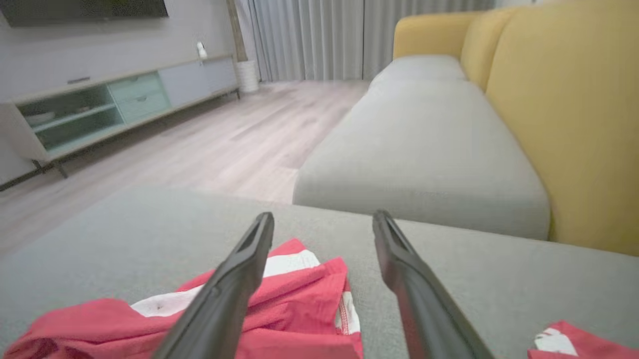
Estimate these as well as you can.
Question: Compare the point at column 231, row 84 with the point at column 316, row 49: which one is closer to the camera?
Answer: point at column 231, row 84

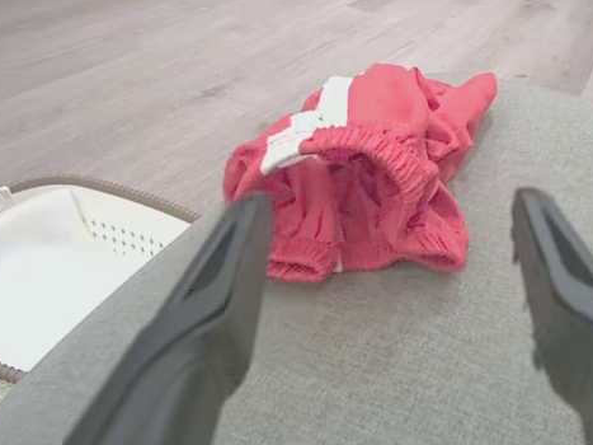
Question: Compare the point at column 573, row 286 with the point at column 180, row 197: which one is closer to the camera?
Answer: point at column 573, row 286

